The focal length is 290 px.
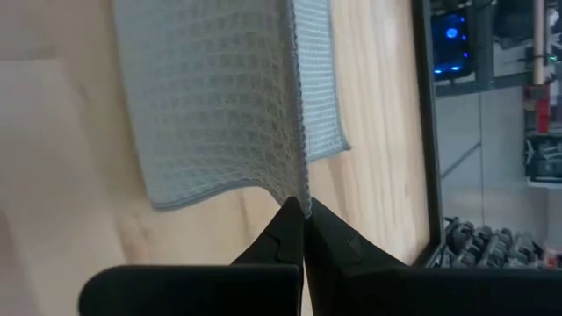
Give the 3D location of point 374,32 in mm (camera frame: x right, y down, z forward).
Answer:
(126, -167, 373)

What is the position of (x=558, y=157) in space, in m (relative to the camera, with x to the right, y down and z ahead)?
(3.963, -0.043, 4.009)

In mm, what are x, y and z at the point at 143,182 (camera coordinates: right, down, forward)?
(-84, 13, 178)

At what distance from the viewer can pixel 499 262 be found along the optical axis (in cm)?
238.9

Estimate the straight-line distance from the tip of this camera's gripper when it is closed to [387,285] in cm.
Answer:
6.8

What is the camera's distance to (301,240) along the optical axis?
7.3cm

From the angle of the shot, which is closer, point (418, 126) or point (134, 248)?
point (134, 248)

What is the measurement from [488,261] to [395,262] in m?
3.03

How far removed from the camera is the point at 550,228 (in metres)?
4.13

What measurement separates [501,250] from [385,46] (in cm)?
289.5

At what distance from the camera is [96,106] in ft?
0.52

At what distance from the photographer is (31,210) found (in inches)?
5.55

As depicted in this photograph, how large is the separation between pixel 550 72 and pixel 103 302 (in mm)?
2586

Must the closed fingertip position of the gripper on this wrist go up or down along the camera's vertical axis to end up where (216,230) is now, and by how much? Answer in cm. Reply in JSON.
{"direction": "down", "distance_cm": 3.4}

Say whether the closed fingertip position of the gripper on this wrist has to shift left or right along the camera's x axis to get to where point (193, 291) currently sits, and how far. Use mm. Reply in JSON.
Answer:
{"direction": "left", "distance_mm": 21}

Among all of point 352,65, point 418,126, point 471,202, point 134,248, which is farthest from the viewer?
point 471,202

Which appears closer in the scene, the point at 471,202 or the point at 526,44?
the point at 526,44

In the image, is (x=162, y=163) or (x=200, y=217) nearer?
(x=162, y=163)

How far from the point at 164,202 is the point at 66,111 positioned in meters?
0.07

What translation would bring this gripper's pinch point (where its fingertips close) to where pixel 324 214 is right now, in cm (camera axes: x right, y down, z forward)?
(0.4, -0.2, -2.0)

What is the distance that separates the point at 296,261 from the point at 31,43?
0.546 ft

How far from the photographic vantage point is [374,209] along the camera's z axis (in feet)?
1.26

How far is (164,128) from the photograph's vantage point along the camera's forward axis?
15.9 centimetres

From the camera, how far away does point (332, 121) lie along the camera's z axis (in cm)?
30.9

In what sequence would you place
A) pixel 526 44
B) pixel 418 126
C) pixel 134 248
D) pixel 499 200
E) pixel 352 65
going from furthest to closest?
pixel 499 200 > pixel 526 44 > pixel 418 126 > pixel 352 65 > pixel 134 248

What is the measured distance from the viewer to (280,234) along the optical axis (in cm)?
7.4

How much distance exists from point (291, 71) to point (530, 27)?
2.48 metres
